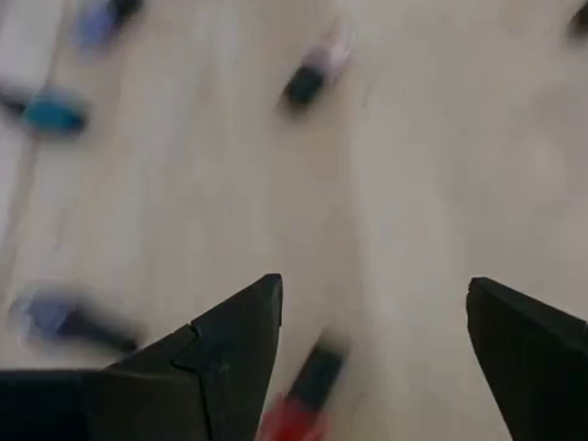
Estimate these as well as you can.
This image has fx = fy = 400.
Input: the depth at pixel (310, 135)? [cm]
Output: Around 22.4 cm.
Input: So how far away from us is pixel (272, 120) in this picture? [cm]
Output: Around 23.2 cm.
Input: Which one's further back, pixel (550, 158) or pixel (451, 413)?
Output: Pixel (550, 158).
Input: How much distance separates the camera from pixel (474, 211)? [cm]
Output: Around 19.0 cm.
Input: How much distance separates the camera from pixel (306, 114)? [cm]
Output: Around 22.9 cm.
